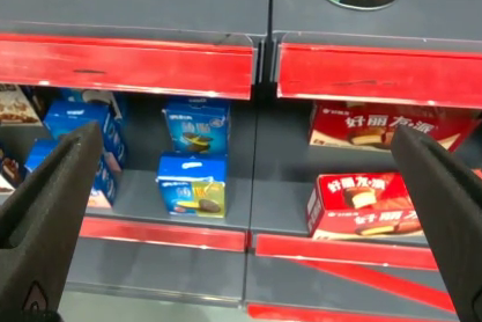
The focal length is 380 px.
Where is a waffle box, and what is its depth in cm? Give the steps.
Location: (351, 124)
Opposite edges: (311, 123), (471, 132)
Size in pixels = √((471 − 311)² + (132 − 123)²) = 160 px
Real size ≈ 26.1 cm
Depth = focal length × real size ÷ size in pixels = 380 × 26.1 ÷ 160 = 62.0 cm
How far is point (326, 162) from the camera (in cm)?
71.6
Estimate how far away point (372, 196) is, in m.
0.546
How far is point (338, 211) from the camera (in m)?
0.542
